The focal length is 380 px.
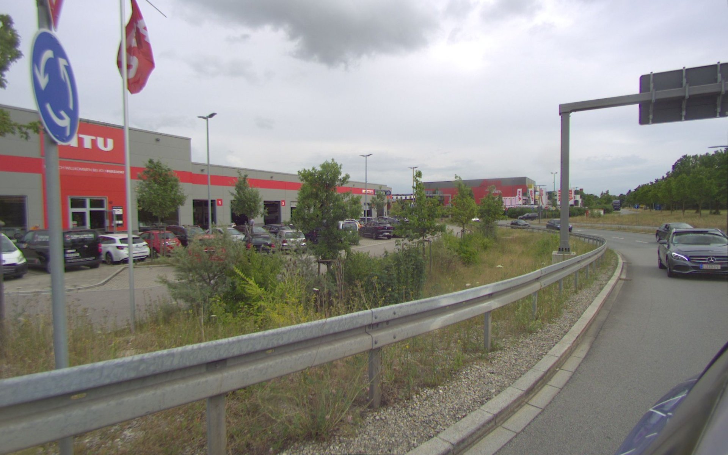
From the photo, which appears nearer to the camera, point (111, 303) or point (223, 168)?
point (111, 303)

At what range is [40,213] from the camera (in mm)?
25485

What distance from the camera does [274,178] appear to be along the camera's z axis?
154 feet

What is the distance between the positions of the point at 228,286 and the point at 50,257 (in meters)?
12.8

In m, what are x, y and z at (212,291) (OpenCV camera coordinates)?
(-3.48, 1.56, 8.89)

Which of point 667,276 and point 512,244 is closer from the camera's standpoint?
point 667,276

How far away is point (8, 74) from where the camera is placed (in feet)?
6.03

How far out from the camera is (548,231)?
142 ft

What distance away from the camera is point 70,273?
1611cm

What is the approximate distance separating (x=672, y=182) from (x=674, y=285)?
85.4 m

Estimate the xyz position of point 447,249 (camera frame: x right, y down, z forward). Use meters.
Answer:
(5.67, 1.65, 24.17)

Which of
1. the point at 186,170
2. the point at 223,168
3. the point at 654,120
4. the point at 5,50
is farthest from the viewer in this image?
the point at 223,168

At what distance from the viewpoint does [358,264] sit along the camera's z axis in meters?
13.9

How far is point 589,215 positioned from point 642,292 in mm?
79111

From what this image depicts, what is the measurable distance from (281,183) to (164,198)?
29.1m

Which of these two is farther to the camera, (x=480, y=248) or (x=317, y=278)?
(x=480, y=248)

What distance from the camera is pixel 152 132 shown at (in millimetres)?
32315

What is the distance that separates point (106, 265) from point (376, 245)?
16.8 meters

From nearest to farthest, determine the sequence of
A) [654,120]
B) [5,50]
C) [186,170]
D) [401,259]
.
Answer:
[5,50] → [401,259] → [654,120] → [186,170]

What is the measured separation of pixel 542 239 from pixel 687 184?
4620cm

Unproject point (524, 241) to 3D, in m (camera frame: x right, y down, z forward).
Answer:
(20.01, 2.11, 45.55)

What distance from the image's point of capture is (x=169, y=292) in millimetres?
7841

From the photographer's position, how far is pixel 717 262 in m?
10.4
